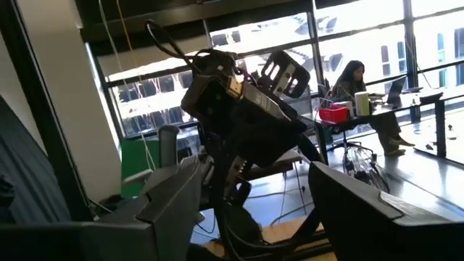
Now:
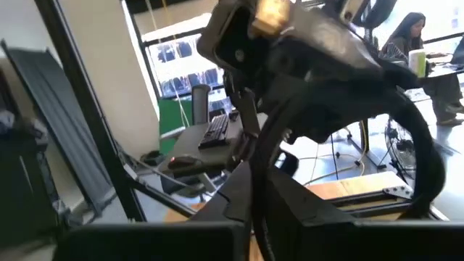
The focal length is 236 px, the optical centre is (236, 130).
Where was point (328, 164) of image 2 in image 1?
[295, 198]
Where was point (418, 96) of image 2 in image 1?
[368, 130]
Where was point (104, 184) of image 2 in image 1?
hidden
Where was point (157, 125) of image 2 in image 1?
[119, 167]
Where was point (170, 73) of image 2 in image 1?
[133, 112]
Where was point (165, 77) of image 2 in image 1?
[128, 116]
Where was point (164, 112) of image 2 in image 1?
[127, 153]
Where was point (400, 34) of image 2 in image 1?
[345, 78]
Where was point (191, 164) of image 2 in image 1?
hidden
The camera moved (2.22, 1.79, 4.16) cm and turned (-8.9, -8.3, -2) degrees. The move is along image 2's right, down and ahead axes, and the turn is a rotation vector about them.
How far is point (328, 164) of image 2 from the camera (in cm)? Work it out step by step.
Same point in image 1: (295, 198)
Lens distortion: small
Without the rotation = (295, 198) rotated by (8.9, 8.3, 2) degrees = (328, 164)
Shift in x = 328 - 328 = 0 px, too small to triangulate
Estimated depth ≈ 250.8 cm
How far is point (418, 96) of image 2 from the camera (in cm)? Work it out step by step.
Same point in image 1: (368, 130)
Lens distortion: small
Without the rotation = (368, 130) rotated by (8.9, 8.3, 2) degrees = (420, 97)
Shift in x = 420 - 418 = 2 px, too small to triangulate
Estimated depth ≈ 326.4 cm
